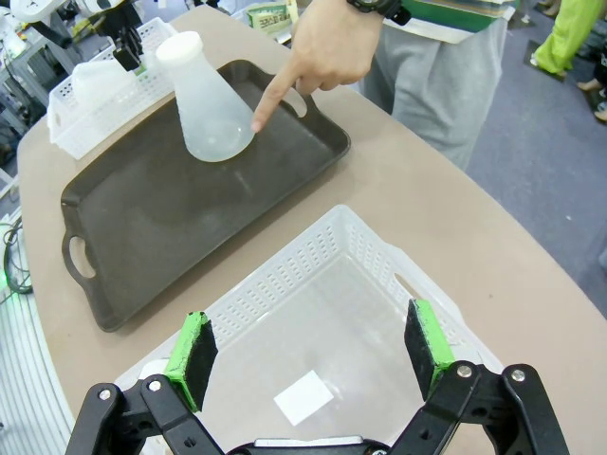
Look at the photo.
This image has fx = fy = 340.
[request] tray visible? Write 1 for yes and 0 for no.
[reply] 1
